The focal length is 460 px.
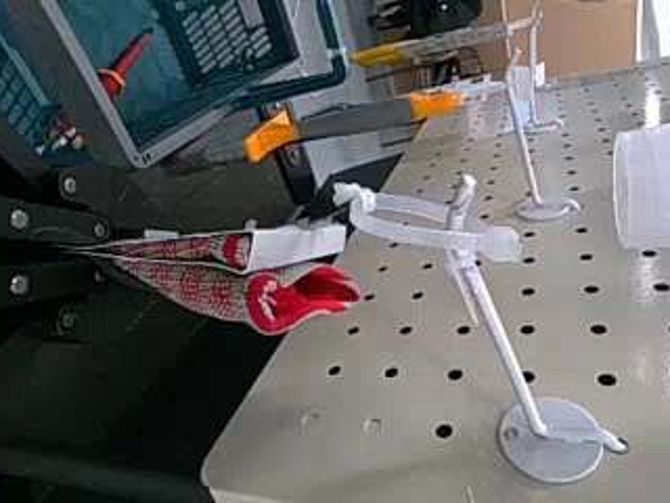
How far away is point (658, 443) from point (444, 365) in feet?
0.271

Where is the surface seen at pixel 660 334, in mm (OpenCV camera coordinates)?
(133, 34, 177)

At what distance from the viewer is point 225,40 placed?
55.2 centimetres

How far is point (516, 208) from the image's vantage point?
0.294 meters

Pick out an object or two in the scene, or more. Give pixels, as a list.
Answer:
- white plastic tie [407,210]

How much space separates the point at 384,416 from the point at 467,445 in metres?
0.037

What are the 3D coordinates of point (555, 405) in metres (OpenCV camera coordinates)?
(0.081, 0.057, 0.162)

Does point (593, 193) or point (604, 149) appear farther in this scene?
point (604, 149)

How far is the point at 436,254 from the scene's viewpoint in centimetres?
28.2

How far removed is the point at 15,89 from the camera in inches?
13.83

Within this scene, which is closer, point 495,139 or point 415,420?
point 415,420

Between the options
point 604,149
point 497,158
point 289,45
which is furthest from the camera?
point 289,45

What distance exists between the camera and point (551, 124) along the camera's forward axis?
15.83 inches

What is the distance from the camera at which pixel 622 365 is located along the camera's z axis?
0.562ft

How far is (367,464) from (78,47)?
324mm

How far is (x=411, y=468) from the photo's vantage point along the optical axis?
0.539 feet

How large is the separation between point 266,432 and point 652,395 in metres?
0.153

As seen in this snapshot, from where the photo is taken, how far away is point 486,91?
0.422 m
